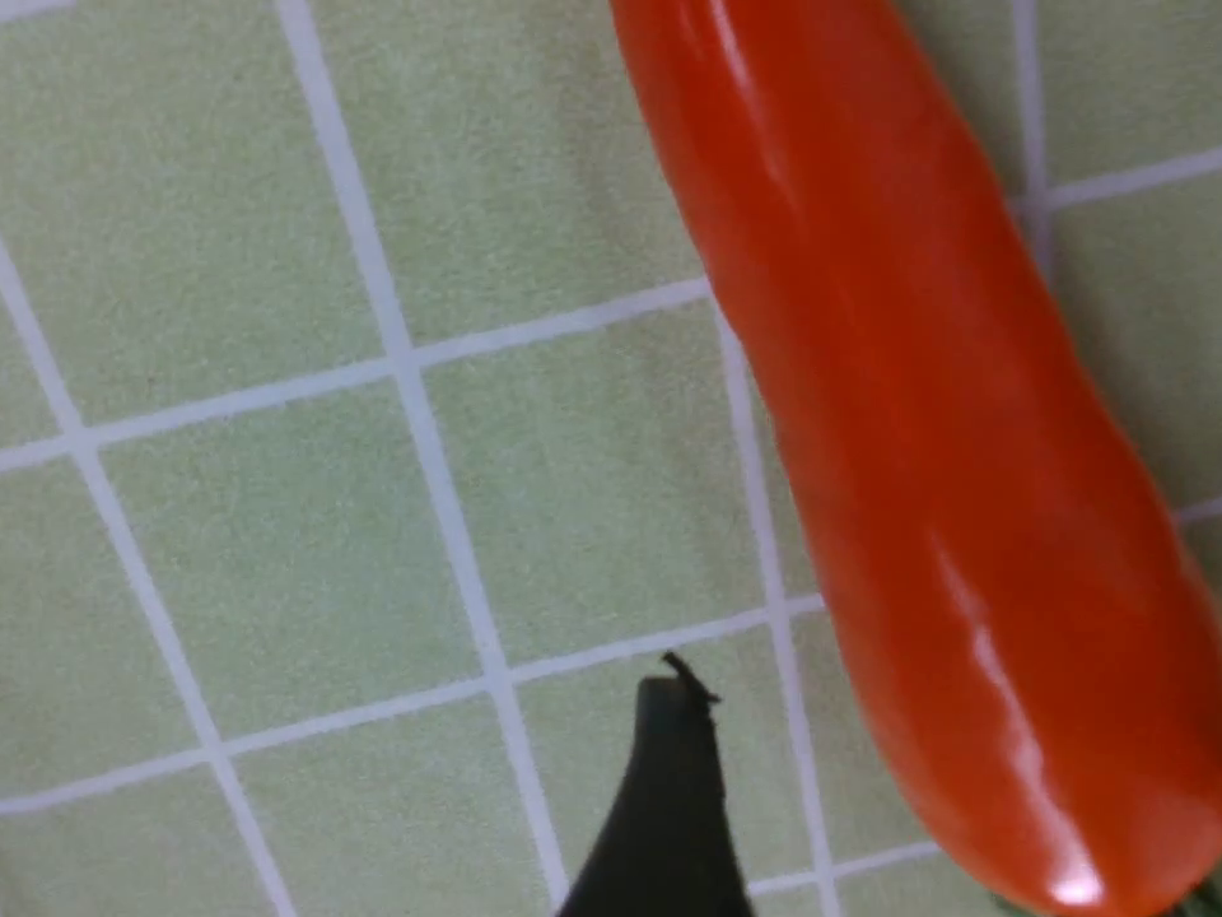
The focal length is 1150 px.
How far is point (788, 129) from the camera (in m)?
0.113
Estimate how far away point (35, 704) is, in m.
0.149
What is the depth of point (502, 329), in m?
0.137
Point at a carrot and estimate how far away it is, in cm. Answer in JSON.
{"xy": [914, 420], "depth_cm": 12.2}
